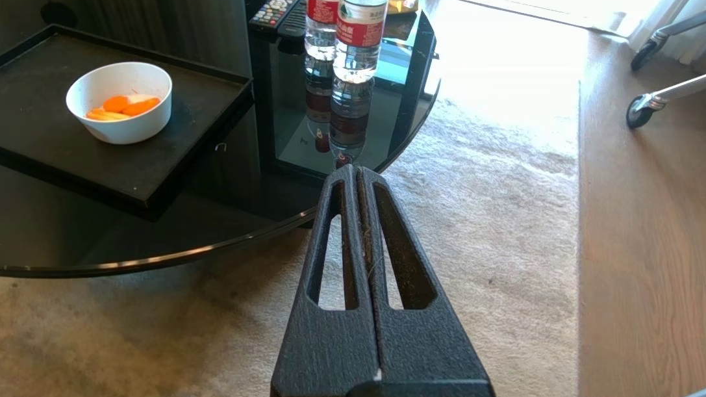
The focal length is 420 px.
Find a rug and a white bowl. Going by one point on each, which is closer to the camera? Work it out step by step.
Rug: at (155, 341), depth ~ 78.5 cm
White bowl: at (126, 78), depth ~ 54.8 cm
Compare the depths: 54.8 < 78.5
Closer to the camera: white bowl
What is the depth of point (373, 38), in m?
0.564
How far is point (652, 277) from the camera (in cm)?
94.6
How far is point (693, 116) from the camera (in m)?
1.324
